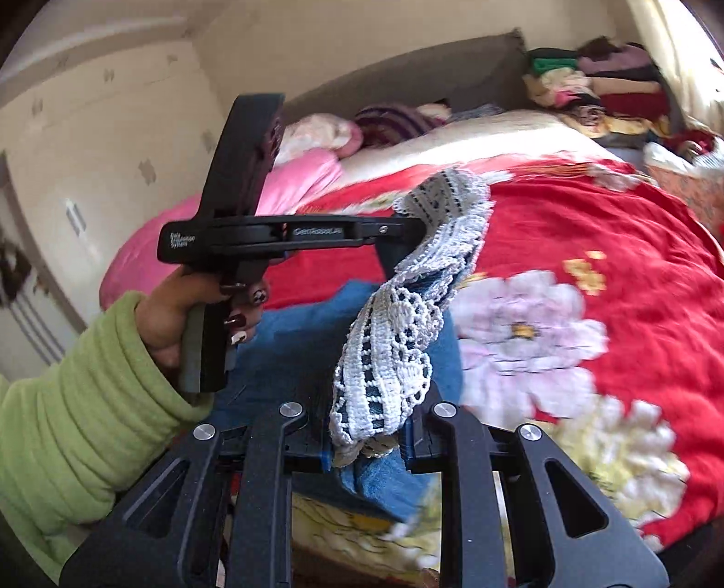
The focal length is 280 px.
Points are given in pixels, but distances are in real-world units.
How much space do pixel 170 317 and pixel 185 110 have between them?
305.4 cm

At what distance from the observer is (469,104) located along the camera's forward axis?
1.53 meters

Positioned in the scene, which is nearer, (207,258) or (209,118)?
(207,258)

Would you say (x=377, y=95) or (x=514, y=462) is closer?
(x=514, y=462)

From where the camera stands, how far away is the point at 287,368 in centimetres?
25.5

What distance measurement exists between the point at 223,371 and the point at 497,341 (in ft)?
0.69

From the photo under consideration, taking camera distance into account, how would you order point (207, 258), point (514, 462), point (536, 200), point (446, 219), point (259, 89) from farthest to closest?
point (259, 89) > point (536, 200) > point (446, 219) > point (207, 258) > point (514, 462)

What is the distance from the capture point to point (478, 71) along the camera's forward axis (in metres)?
1.37

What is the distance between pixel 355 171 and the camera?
42.92 inches

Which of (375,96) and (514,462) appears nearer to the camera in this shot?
(514,462)

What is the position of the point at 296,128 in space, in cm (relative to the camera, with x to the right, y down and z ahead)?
(-34.1, -85.3, 125.6)

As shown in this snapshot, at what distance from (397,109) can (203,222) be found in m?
1.69

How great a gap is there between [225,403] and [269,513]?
0.25m

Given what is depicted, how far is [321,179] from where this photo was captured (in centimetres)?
102.5

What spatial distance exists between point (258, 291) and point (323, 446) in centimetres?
11.6

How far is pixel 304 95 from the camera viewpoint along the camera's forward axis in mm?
1955

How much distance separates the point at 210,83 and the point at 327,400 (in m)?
3.53

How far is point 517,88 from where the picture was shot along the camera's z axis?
1324 mm

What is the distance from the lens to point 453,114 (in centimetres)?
157.8

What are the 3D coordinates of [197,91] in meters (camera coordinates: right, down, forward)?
(-1.728, -2.105, 2.024)

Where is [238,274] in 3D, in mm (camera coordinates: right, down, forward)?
(-69, -11, 149)

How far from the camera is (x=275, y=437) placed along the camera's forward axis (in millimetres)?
67

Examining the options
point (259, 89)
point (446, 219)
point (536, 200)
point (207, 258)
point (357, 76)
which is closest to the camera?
point (207, 258)
